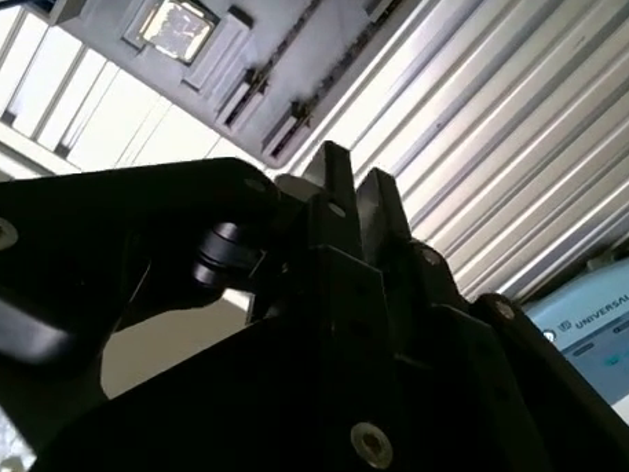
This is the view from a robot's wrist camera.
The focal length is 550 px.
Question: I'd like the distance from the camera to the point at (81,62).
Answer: 0.35 m

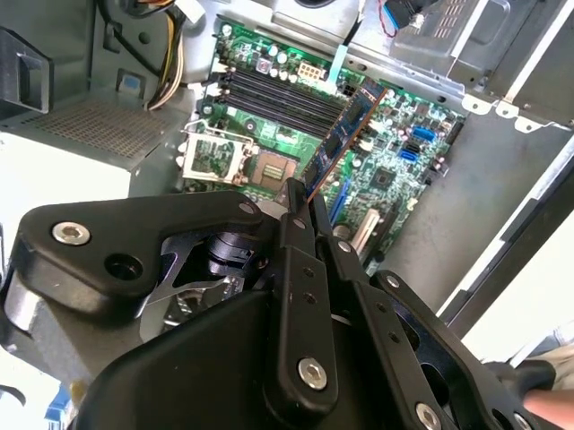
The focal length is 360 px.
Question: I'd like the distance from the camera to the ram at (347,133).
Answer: 0.15 m

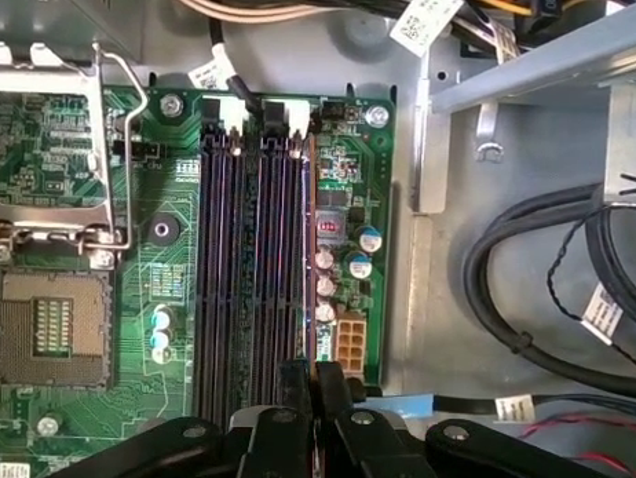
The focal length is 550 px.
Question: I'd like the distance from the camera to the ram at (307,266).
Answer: 0.18 m

